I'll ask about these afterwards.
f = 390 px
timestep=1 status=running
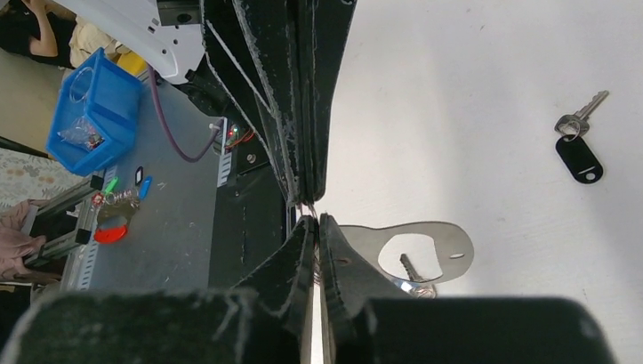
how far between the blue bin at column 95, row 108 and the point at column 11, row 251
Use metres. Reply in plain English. I get 0.409m.
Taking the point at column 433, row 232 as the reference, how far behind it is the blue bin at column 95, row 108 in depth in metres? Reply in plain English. Estimated 0.384m.
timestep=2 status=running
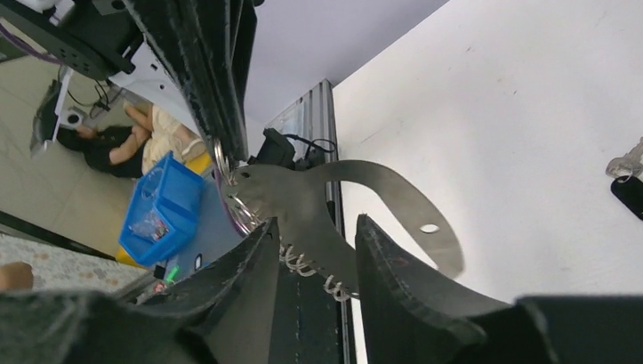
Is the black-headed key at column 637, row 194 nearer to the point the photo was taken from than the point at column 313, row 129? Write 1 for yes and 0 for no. 1
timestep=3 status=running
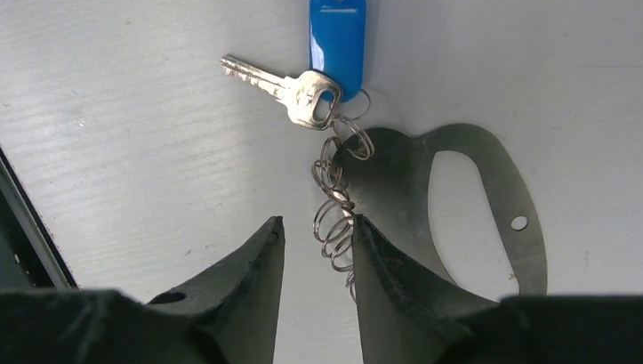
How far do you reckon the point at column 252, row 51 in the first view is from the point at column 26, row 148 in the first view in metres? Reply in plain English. The distance is about 2.843m.
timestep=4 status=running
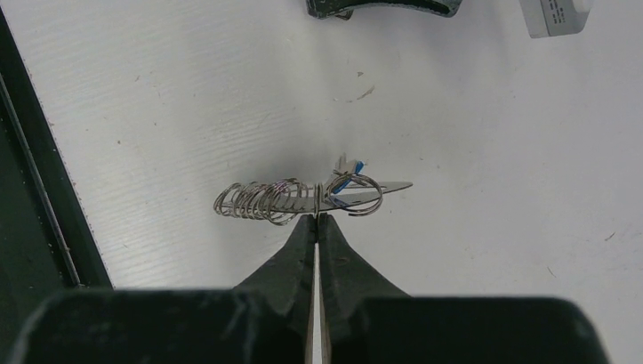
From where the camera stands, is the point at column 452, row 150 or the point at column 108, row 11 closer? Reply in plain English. The point at column 108, row 11 is closest.
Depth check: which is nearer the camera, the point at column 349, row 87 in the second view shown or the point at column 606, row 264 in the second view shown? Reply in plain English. The point at column 606, row 264 in the second view shown, it seems.
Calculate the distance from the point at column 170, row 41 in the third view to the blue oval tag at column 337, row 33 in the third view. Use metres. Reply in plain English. Roughly 0.070m in a straight line.
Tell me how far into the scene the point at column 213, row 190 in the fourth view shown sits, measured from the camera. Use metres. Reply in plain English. Its depth is about 0.293m.
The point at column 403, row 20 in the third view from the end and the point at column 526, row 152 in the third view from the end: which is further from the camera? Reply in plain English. The farther one is the point at column 403, row 20 in the third view from the end.
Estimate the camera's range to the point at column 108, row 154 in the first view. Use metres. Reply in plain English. Its depth is about 0.817m.
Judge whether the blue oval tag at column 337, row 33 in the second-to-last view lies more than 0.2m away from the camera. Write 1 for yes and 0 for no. 0
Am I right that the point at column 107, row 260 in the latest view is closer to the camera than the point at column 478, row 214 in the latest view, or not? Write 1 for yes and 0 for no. 1
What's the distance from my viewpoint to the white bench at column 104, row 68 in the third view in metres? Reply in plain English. 0.163m or so.
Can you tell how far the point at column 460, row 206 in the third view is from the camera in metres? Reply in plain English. The camera is 0.185m from the point at column 460, row 206 in the third view.
